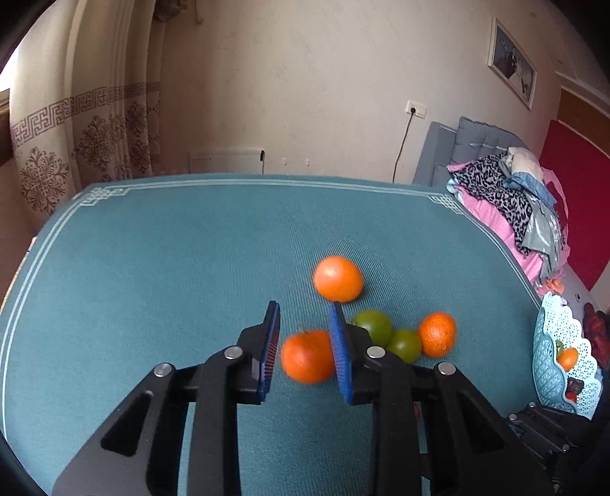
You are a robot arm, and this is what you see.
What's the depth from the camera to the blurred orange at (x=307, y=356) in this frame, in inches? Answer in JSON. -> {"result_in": 5}
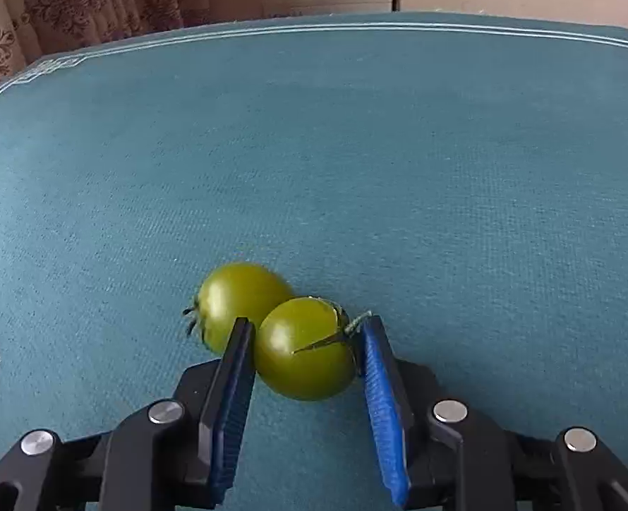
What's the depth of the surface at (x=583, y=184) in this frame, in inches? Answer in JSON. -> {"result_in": 7}
